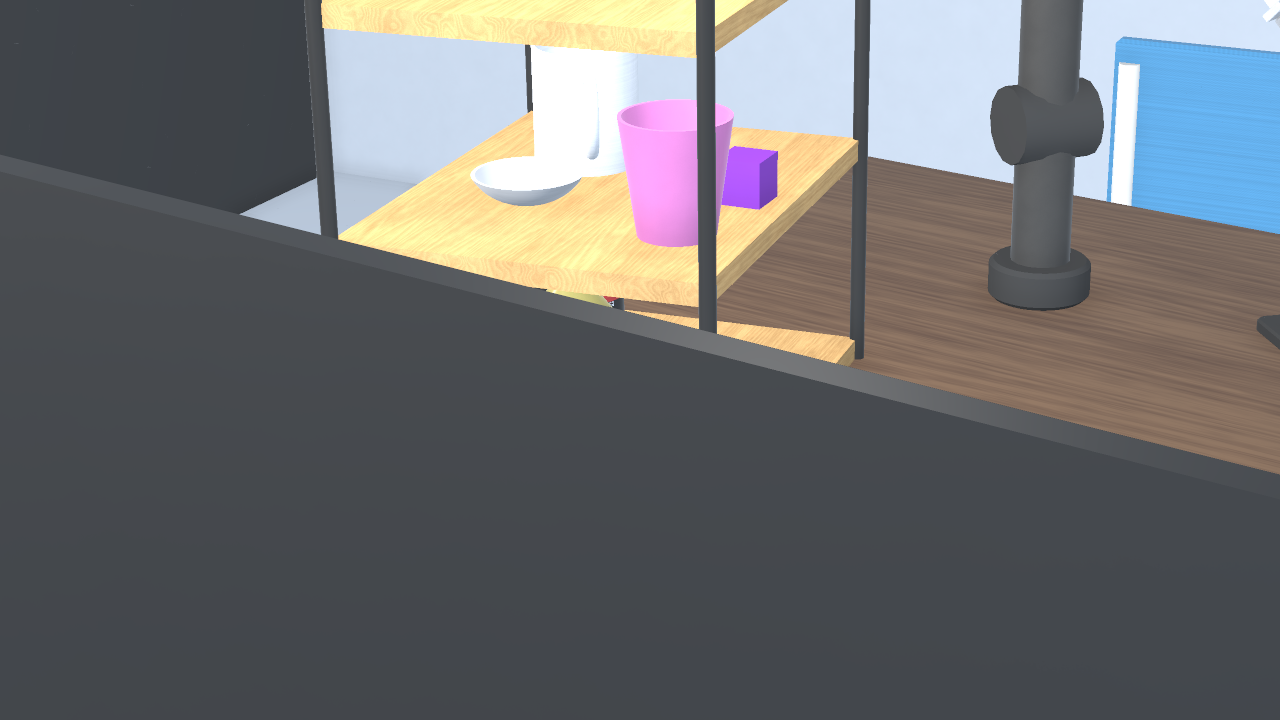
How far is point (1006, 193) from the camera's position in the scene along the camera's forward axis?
2.41 m

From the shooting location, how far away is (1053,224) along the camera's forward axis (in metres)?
2.08

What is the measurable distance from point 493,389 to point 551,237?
0.65 m

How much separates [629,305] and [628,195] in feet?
1.10

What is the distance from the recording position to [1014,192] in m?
2.09

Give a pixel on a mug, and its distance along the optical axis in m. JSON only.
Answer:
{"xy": [582, 105], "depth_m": 1.819}

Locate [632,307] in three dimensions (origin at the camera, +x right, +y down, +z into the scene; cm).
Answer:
(-0.7, -4.7, 211.8)

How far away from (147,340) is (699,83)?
0.48 m

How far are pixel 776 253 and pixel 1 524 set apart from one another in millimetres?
1052

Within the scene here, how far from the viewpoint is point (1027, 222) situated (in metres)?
2.08

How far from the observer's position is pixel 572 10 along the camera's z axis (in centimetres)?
160.9

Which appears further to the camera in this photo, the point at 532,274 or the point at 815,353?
the point at 815,353

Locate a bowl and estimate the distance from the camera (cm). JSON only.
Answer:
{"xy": [527, 179], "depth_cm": 181.8}

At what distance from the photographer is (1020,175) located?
6.804 ft

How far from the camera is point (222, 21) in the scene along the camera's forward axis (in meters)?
5.00

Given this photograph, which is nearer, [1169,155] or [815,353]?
[815,353]

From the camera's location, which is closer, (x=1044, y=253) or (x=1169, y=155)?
(x=1044, y=253)

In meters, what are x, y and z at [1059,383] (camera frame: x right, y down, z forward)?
(0.346, 0.019, 1.934)

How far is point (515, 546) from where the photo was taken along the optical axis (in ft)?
3.56
